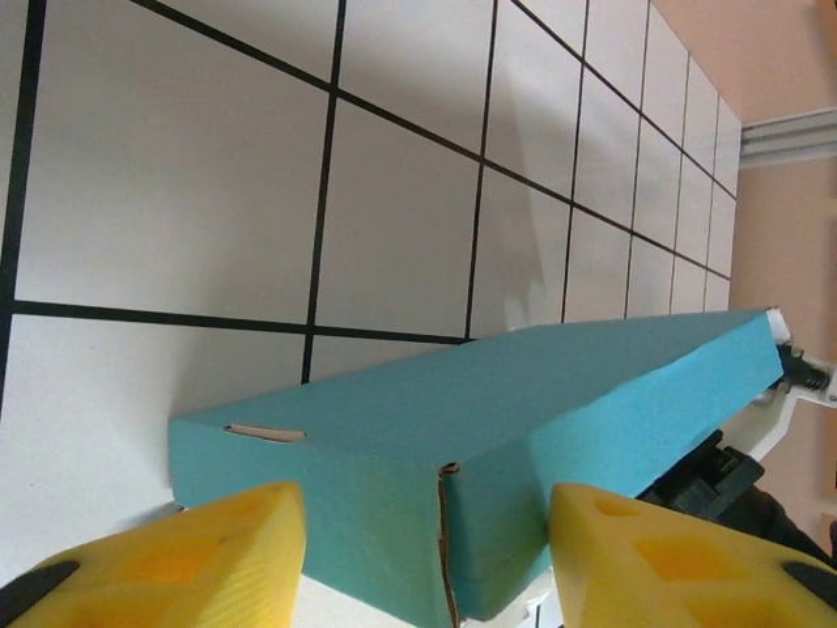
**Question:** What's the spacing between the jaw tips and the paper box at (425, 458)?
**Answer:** 1.2 cm

